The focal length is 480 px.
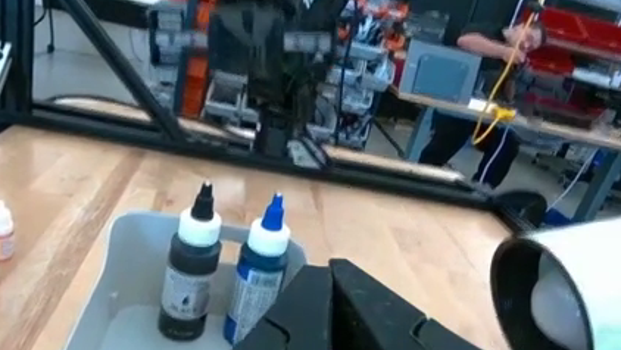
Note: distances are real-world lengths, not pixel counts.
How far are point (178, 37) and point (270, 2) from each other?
0.094 meters

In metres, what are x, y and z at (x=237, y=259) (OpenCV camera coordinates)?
(-0.052, 0.061, 0.338)

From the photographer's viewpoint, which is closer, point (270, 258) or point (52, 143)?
point (270, 258)

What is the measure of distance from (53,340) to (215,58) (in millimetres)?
278

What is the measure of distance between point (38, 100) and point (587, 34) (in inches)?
164.02

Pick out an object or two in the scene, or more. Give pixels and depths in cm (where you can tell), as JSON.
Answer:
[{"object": "person", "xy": [508, 53]}, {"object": "red tool chest", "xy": [582, 36], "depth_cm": 382.9}]

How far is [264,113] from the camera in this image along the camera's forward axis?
2.268 feet

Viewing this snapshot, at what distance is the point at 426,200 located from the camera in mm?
745

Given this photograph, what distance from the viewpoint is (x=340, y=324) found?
0.087m

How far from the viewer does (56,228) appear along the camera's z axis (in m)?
0.431

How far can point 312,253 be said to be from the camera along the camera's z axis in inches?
20.10

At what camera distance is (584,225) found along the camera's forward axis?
346 millimetres

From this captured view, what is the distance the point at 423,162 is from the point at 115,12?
9.045 ft

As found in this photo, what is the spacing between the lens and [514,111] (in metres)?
2.368

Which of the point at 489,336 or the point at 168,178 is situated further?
the point at 168,178

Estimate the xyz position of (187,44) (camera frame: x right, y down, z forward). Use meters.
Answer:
(-0.119, -0.126, 0.464)

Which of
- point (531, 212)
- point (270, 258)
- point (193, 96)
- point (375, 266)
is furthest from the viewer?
point (193, 96)

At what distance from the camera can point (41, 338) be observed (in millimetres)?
307
